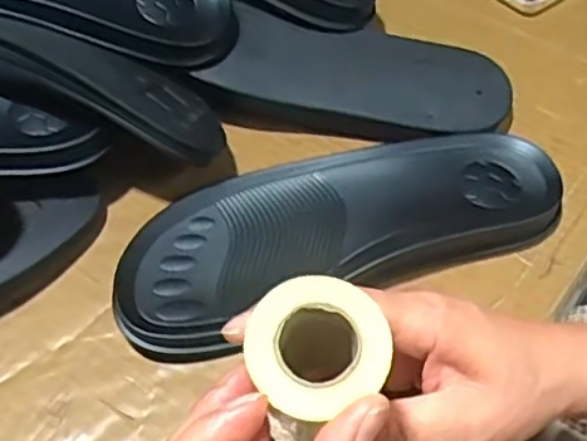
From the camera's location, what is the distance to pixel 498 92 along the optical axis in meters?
0.447

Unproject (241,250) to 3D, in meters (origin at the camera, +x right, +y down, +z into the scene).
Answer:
(-0.027, 0.016, 0.390)

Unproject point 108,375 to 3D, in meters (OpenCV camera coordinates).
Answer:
(-0.091, 0.076, 0.360)

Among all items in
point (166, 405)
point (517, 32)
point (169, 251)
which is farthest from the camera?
point (517, 32)

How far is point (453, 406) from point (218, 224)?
166 mm

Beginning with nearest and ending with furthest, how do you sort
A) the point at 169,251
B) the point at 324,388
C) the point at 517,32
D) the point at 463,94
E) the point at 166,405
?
the point at 324,388
the point at 166,405
the point at 169,251
the point at 463,94
the point at 517,32

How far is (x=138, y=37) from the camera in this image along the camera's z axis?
1.361 ft

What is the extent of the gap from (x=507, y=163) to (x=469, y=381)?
6.48 inches

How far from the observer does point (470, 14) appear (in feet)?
1.735

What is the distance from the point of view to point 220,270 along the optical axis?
0.383 metres

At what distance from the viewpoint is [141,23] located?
0.421 metres

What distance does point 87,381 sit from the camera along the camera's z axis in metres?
0.358

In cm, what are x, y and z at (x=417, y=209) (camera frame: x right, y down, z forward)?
(6.7, -0.6, 39.8)

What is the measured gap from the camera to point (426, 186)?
1.344 feet

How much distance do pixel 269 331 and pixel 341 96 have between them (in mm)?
232

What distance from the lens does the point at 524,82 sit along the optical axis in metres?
0.482

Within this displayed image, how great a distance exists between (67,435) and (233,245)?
0.125m

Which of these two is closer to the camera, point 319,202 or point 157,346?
point 157,346

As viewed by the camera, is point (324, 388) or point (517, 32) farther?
point (517, 32)

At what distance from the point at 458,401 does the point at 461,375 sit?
11 mm

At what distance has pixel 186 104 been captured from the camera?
1.380ft

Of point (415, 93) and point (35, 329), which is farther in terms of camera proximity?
point (415, 93)

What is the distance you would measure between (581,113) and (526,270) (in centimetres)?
13.3
